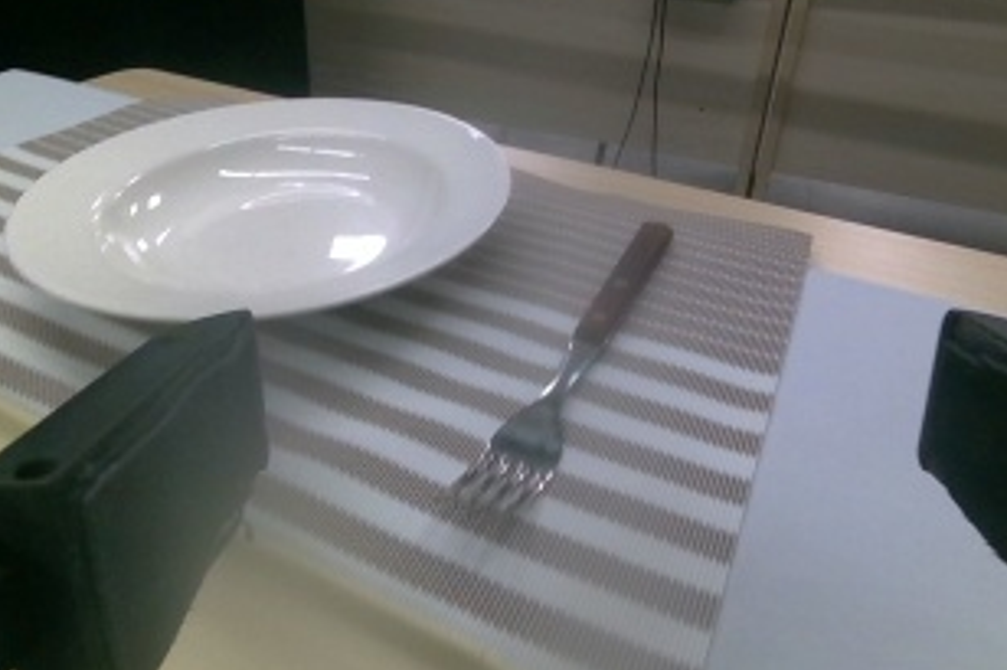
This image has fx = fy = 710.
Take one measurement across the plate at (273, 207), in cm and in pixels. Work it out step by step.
True size: about 20.2 cm
Opposite edges: (6, 229), (508, 191)
Size in pixels = sqrt((508 - 6)^2 + (229 - 191)^2) = 503 px
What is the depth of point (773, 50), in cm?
131.6
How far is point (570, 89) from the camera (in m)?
1.47
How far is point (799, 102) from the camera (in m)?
1.34
